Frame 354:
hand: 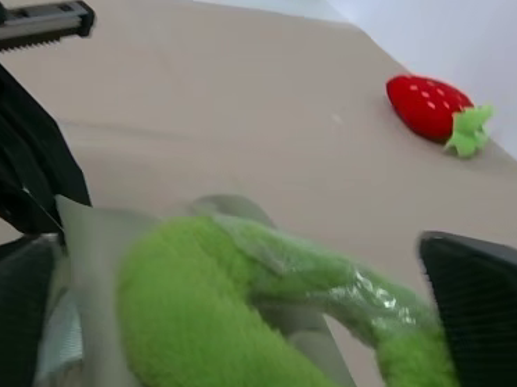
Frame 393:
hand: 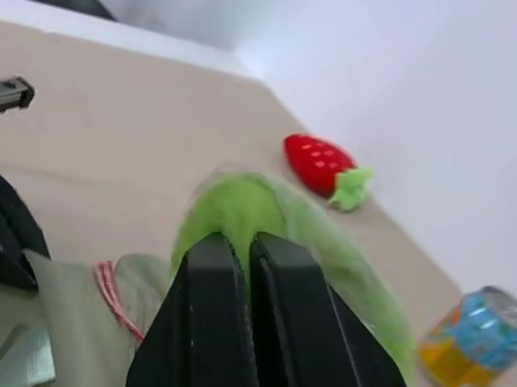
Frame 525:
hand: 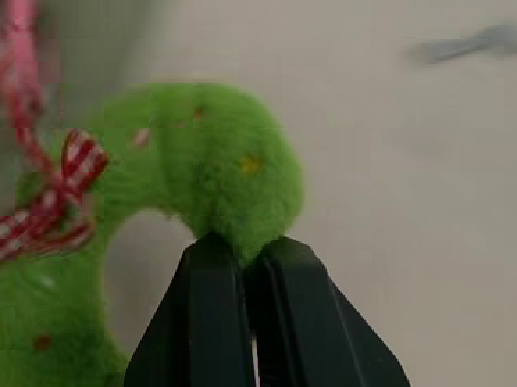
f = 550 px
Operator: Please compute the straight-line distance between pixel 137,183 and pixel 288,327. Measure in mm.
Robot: 42 mm.
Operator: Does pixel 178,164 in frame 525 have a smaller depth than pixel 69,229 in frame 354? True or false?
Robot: True.
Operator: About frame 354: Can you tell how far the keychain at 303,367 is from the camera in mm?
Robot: 85 mm.
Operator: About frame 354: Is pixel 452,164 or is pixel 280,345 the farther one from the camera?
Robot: Pixel 452,164.
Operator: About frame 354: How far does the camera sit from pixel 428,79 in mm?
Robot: 630 mm.
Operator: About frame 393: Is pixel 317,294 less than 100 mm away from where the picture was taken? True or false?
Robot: True.
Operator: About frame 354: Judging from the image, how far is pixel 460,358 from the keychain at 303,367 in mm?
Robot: 26 mm.
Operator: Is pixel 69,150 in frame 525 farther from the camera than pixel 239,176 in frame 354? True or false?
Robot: False.
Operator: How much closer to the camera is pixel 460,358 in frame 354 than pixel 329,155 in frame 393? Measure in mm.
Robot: 587 mm.
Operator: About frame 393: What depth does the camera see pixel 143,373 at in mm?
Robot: 67 mm.
